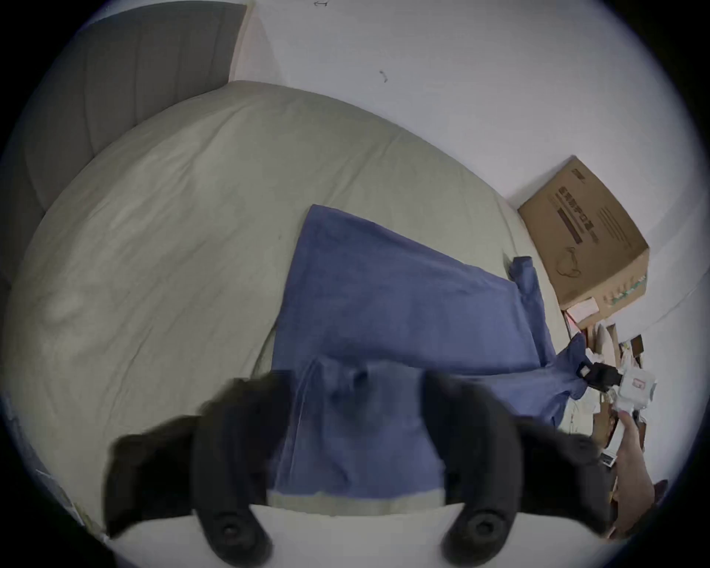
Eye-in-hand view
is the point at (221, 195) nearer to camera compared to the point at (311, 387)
No.
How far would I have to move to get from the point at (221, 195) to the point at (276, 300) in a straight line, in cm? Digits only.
16.1
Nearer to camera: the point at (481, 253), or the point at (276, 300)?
point at (276, 300)
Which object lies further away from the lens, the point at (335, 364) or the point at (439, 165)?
point at (439, 165)
